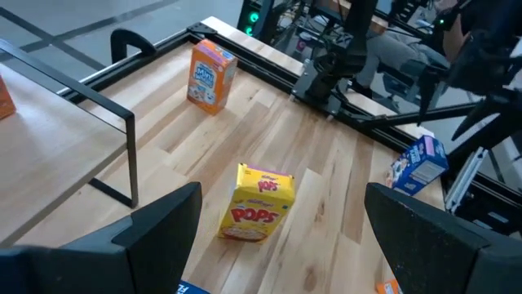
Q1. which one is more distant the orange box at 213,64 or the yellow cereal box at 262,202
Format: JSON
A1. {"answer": "orange box"}

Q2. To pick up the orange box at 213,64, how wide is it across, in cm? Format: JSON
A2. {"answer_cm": 7.9}

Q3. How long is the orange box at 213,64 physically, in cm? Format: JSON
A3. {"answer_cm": 12.6}

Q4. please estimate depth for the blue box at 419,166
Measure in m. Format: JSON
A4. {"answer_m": 0.482}

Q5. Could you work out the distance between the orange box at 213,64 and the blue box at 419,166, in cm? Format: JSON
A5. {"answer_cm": 41.6}

